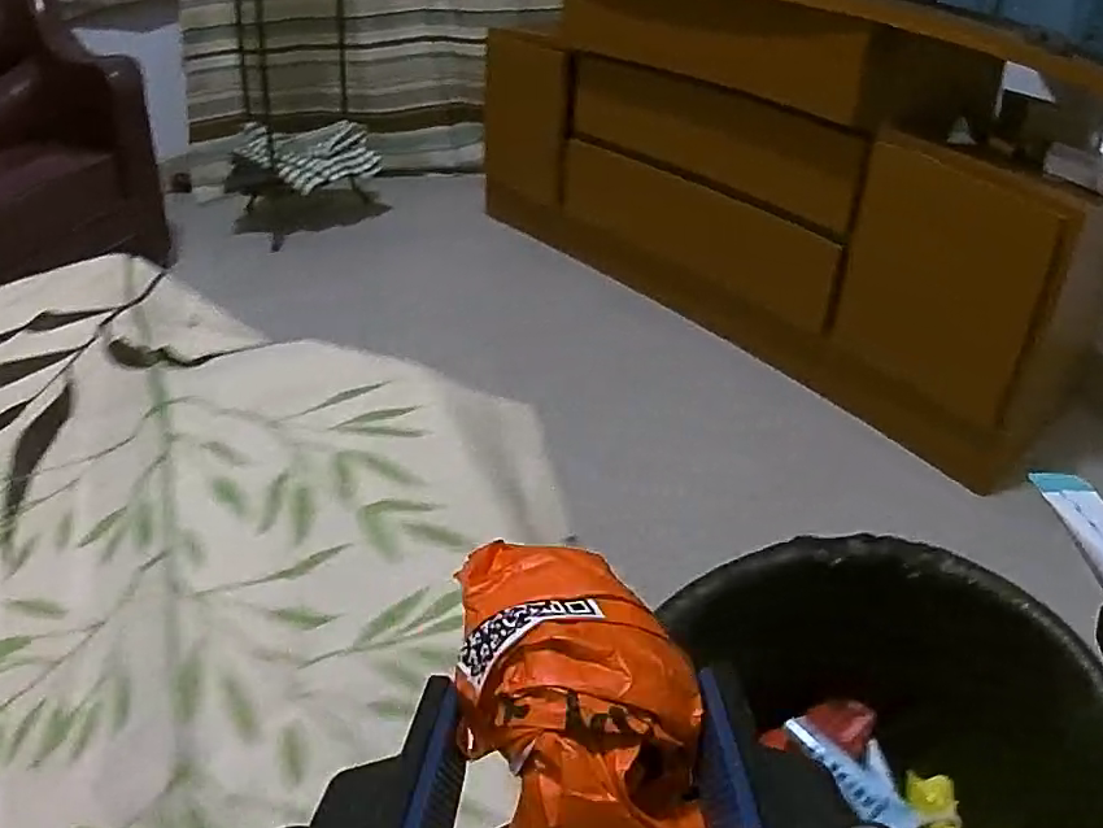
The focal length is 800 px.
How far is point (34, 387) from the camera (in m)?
0.292
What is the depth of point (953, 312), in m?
1.068
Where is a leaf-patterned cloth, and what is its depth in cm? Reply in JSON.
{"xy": [64, 574], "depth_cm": 19.9}
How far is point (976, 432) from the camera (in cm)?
113.9
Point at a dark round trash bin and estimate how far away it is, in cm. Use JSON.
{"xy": [980, 685], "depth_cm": 36.3}
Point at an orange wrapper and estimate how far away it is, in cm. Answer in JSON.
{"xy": [576, 685], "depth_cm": 10.0}
